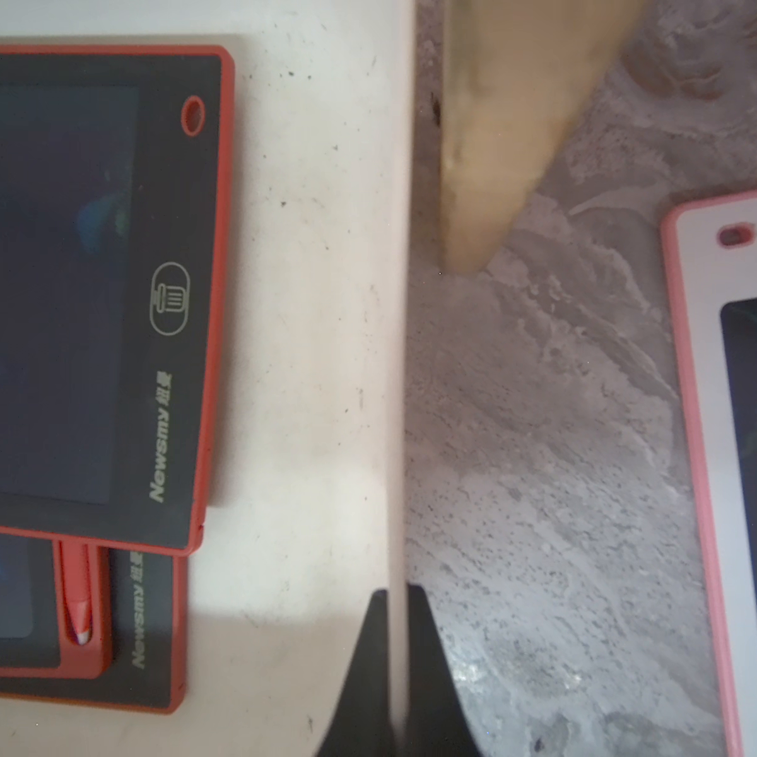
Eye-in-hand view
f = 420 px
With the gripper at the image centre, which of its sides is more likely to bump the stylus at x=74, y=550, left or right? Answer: Left.
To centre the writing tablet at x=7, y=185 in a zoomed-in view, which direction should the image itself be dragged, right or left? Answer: Right.
